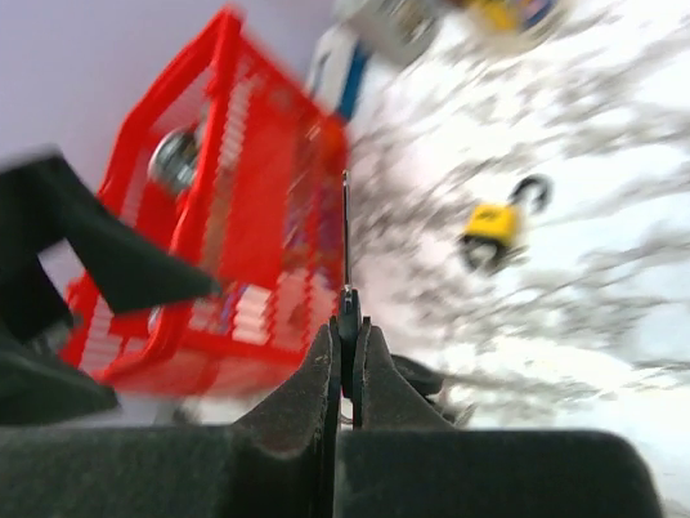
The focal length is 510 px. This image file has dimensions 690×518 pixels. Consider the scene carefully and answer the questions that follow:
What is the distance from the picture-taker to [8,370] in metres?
0.20

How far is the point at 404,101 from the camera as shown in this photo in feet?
2.33

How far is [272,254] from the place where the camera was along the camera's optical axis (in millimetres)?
571

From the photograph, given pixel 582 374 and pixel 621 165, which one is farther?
pixel 621 165

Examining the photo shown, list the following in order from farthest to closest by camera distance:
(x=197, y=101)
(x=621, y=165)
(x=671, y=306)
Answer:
(x=197, y=101) > (x=621, y=165) > (x=671, y=306)

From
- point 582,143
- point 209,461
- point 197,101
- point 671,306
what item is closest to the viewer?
point 209,461

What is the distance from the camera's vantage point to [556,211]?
467 mm

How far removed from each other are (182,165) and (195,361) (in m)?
0.34

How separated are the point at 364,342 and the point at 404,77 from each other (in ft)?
2.20

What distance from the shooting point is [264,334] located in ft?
1.75

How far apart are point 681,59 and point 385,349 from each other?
46.4 centimetres

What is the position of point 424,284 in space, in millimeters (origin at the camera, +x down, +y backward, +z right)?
(28, -560, 88)

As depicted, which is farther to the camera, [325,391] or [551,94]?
[551,94]

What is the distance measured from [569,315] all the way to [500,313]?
0.07m

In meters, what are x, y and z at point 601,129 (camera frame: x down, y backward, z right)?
(-0.122, -0.462, 0.242)

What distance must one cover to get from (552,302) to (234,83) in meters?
0.42

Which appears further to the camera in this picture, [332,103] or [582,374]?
[332,103]

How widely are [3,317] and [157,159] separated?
0.52 m

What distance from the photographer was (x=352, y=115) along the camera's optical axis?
0.79m

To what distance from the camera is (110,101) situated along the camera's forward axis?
2.626 feet

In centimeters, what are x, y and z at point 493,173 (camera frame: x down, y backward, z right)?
(-9.3, -54.2, 16.2)

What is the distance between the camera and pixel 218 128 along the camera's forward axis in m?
0.55

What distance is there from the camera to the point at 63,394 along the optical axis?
20.0 cm
